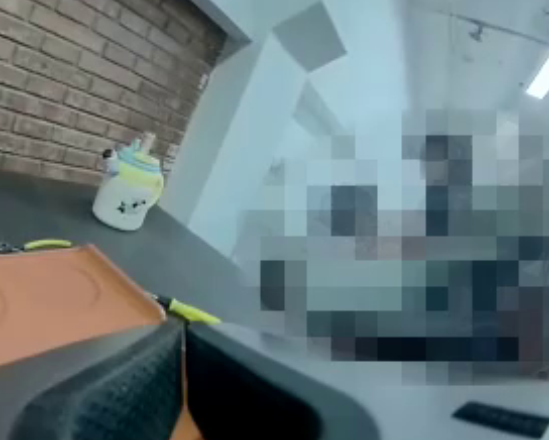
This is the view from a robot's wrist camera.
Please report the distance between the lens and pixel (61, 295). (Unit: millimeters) Around 228 mm.
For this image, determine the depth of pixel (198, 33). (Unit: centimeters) About 94.6 cm.
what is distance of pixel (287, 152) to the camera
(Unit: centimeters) Its depth is about 192.5 cm.
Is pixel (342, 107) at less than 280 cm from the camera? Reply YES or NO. YES
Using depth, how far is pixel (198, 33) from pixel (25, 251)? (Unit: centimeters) roughly 95.9 cm
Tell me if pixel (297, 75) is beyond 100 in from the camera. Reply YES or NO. NO
